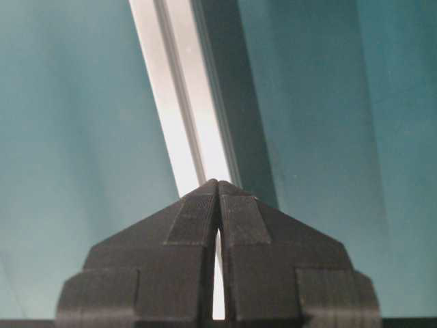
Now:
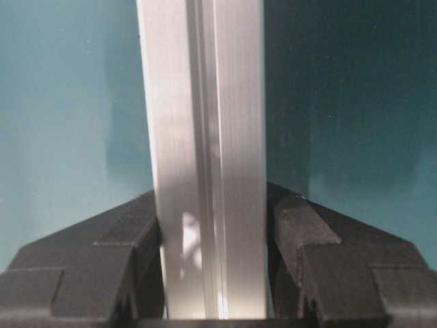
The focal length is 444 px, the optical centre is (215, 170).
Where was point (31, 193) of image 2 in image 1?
[97, 159]
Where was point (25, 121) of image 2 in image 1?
[88, 115]
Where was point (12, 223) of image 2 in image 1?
[88, 180]
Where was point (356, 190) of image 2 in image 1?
[291, 123]
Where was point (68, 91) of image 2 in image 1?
[109, 93]
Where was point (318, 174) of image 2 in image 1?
[265, 117]
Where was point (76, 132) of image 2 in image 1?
[117, 116]
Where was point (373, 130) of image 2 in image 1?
[291, 84]
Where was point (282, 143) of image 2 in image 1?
[239, 102]
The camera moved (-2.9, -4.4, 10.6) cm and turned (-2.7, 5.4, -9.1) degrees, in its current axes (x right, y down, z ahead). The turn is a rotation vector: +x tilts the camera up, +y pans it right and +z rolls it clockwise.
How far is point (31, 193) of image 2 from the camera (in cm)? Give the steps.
Match in image 1: (97, 159)
Lens distortion: small
With the camera's turn undone = (97, 159) rotated by (2.7, -5.4, 9.1) degrees = (56, 115)
Shift in y = 115 - 193 = -78 px
Pixels from centre = 115 - 170 = -55 px
Depth = (focal length * move down - pixels from centre * move ahead) / shift = (444 * (-4.4) - (-55) * 10.6) / (-78) = (-1953.6 - (-583)) / (-78) = -1370.6 / (-78) = 17.6 cm
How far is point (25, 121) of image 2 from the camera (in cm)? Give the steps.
Match in image 1: (88, 115)
Lens distortion: small
With the camera's turn undone = (88, 115) rotated by (2.7, -5.4, 9.1) degrees = (53, 68)
Shift in y = 68 - 121 = -53 px
Pixels from centre = 68 - 170 = -102 px
Depth = (focal length * move down - pixels from centre * move ahead) / shift = (444 * (-4.4) - (-102) * 10.6) / (-53) = (-1953.6 - (-1081.2)) / (-53) = -872.4 / (-53) = 16.5 cm
